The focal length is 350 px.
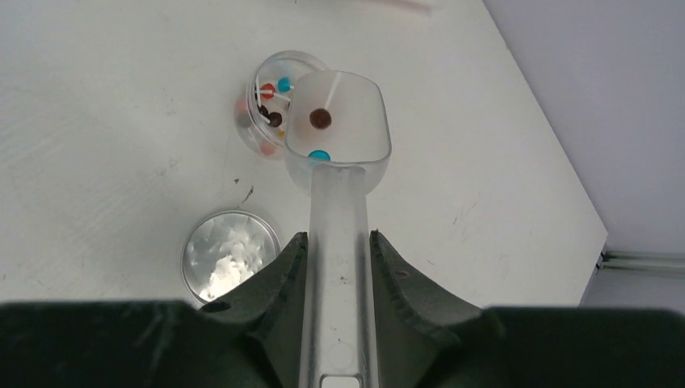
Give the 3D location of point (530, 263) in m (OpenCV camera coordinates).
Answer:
(0.279, 0.098, 0.516)

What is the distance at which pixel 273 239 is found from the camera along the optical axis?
0.32 m

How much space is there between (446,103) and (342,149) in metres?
0.33

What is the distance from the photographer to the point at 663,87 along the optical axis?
449mm

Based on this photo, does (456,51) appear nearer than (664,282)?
Yes

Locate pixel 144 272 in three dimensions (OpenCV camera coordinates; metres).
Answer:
(-0.157, 0.059, 0.274)

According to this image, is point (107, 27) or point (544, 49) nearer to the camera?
point (107, 27)

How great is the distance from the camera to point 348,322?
11.6 centimetres

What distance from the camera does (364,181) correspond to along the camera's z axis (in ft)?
0.54

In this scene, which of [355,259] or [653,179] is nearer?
[355,259]

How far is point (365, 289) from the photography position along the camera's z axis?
12.6cm

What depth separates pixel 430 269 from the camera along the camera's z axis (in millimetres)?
420

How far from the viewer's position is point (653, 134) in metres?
0.49

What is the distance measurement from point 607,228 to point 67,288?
2.601 ft

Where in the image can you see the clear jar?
(271, 102)

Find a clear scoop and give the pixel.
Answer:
[339,121]

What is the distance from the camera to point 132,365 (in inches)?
1.18

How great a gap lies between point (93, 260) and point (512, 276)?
49.3cm

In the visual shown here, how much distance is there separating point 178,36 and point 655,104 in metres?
0.59
